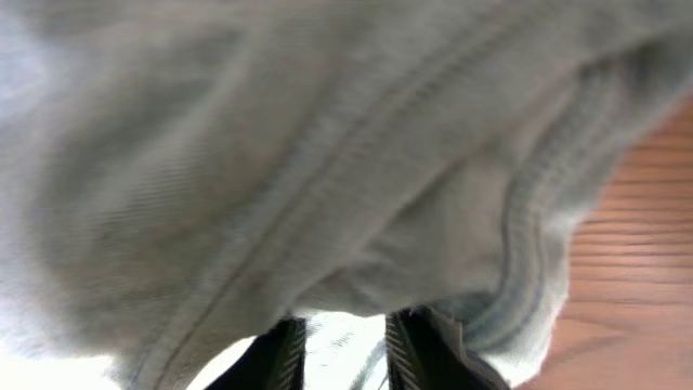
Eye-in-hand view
the point at [235, 141] depth (from camera): 10 cm
range to the point at [430, 243]: 11 cm
dist the point at [235, 141] to the point at [376, 369]: 11 cm
